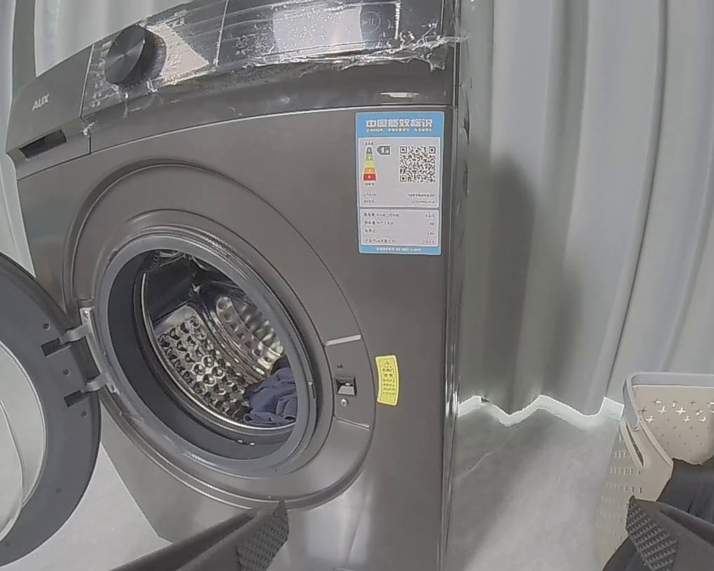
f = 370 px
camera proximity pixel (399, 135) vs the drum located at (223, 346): pixel (399, 135)
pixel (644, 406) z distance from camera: 496 mm
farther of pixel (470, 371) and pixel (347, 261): pixel (470, 371)
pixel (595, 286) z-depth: 779 mm
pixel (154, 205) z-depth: 373 mm
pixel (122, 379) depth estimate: 480 mm
